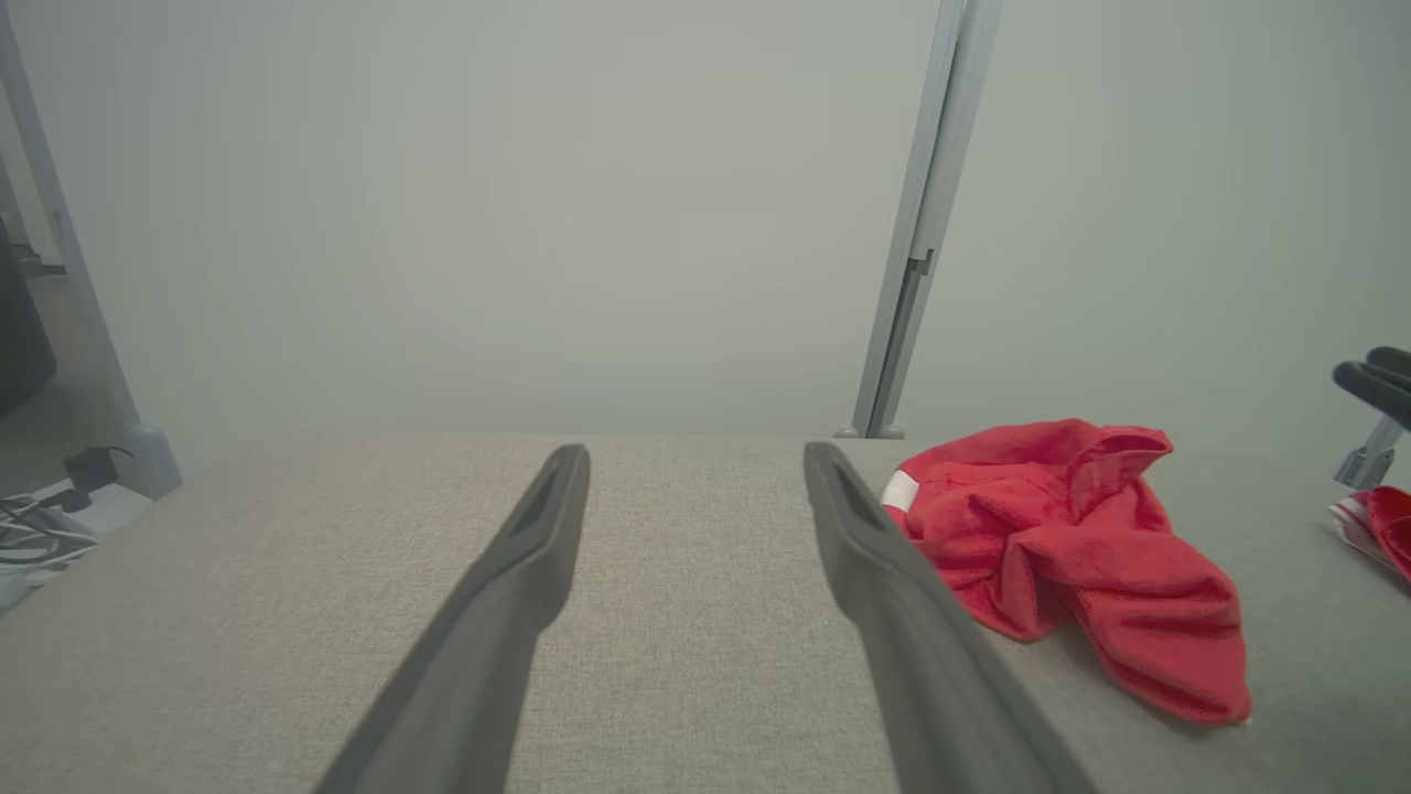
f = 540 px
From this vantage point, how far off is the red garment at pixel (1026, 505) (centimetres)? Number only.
28.6
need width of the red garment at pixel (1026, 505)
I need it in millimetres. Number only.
115
